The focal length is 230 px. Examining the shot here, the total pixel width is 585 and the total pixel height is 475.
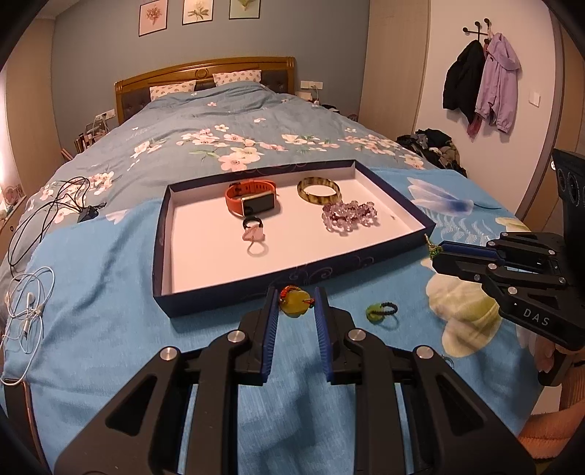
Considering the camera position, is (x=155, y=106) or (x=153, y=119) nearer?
(x=153, y=119)

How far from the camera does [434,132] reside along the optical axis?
4.504 feet

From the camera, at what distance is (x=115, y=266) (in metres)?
0.189

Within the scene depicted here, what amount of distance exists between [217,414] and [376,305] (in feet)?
0.529

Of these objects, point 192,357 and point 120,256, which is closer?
point 192,357

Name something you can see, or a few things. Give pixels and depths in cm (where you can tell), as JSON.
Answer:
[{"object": "yellow pendant", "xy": [293, 302], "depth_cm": 12.1}, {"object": "green ring", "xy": [378, 309]}, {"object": "floor", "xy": [551, 398]}, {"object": "orange smartwatch", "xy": [252, 201], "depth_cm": 25.8}, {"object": "wall", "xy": [433, 85], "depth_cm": 130.0}, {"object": "bangle", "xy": [319, 189]}]

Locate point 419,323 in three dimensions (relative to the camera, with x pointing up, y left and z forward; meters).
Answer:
(-0.079, -0.111, 0.169)

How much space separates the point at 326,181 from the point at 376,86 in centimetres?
237.2

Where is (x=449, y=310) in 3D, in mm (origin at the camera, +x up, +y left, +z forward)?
(-75, -153, 177)

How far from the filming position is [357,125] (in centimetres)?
106.6

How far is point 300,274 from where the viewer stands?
18.2 cm

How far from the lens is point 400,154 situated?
2.537ft

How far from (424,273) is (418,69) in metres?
2.120

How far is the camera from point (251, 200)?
0.256 meters

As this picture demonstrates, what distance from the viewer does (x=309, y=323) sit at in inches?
6.70

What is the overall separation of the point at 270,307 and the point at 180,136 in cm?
75.9

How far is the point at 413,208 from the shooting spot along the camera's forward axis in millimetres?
263

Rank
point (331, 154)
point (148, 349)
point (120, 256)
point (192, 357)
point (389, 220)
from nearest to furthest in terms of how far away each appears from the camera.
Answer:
1. point (192, 357)
2. point (148, 349)
3. point (120, 256)
4. point (389, 220)
5. point (331, 154)
